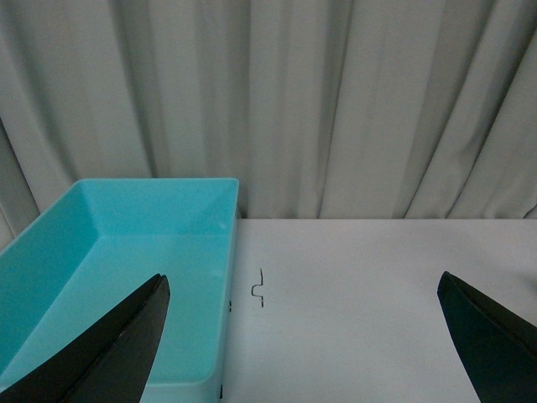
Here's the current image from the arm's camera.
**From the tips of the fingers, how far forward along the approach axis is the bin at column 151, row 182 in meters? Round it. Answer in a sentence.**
Measured along the approach axis, the fingertips are short of the bin at column 151, row 182 by 0.38 m.

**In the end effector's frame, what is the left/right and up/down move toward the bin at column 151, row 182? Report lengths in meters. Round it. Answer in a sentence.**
In the gripper's frame, pointing the fingers straight at the bin at column 151, row 182 calls for a shift of 0.18 m to the left and 0.15 m down.

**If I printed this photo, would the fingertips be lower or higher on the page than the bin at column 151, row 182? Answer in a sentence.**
The fingertips are lower in the photo.

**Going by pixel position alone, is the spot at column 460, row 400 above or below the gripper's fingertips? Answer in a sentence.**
In the image, the spot at column 460, row 400 is below the gripper's fingertips.

